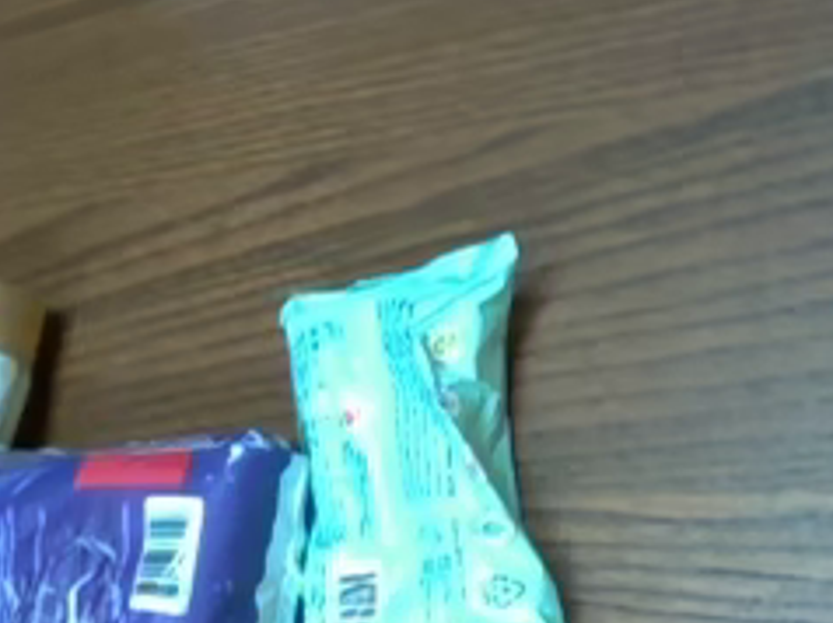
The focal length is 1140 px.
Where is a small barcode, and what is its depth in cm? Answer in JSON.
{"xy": [173, 512], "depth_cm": 32.2}
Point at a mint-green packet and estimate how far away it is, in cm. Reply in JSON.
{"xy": [435, 617], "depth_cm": 31.8}
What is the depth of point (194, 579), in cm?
31.6
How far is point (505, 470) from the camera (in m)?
0.326
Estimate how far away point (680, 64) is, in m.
0.342
